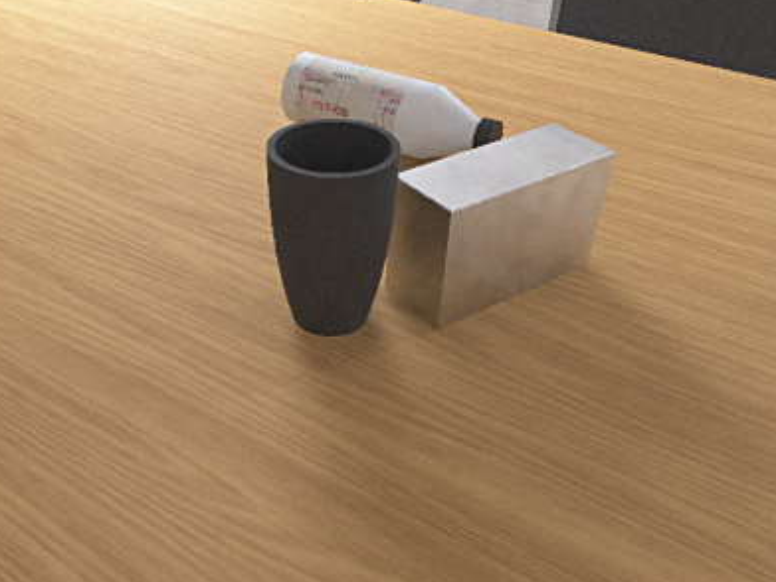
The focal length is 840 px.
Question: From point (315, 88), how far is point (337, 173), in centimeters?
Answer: 22.8 centimetres

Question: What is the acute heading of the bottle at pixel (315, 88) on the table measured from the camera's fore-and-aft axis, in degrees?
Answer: 62 degrees

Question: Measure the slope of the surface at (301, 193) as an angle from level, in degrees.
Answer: 89 degrees

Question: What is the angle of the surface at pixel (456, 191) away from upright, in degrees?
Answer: 90 degrees

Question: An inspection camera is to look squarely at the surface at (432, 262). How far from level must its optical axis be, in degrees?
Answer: 0 degrees

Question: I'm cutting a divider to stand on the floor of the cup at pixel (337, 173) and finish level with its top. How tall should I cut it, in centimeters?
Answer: 11.2 centimetres

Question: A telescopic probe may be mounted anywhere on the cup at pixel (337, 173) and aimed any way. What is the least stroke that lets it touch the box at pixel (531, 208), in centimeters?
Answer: 0.8 centimetres

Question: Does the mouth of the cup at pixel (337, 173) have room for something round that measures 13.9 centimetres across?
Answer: no

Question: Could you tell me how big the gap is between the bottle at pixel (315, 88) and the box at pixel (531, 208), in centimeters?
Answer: 8.1 centimetres

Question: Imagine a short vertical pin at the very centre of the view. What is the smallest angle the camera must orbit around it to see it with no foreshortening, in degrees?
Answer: 35 degrees

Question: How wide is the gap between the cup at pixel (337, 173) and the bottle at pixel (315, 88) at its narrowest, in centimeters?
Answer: 17.8 centimetres

